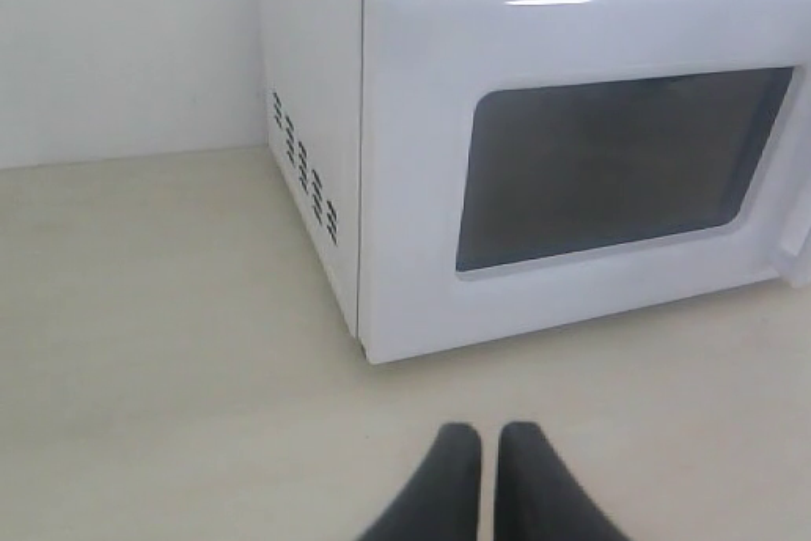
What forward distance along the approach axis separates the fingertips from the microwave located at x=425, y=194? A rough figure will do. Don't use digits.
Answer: Thirteen inches.
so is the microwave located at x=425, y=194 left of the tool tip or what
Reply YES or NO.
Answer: YES.
